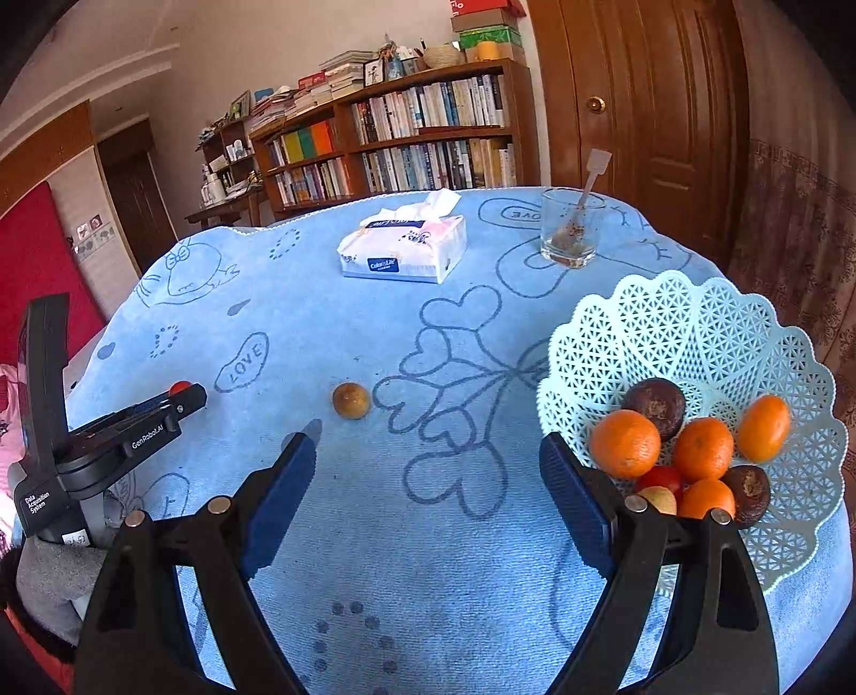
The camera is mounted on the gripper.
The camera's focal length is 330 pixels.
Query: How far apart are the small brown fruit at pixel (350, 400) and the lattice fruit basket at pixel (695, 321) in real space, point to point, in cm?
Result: 25.8
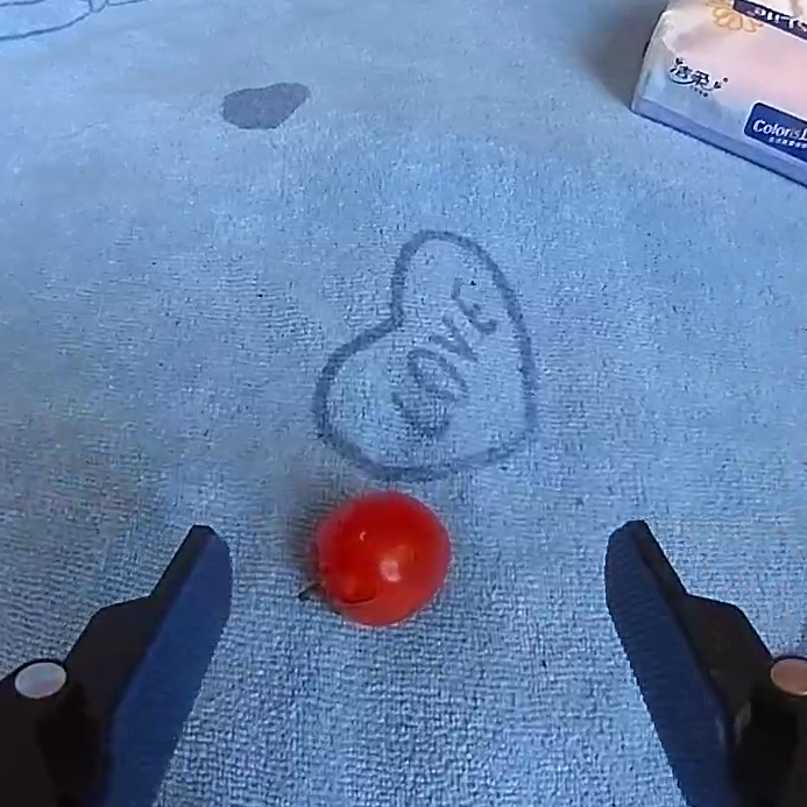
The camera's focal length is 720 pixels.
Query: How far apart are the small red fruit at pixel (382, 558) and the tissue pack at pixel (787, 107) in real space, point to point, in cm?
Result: 23.0
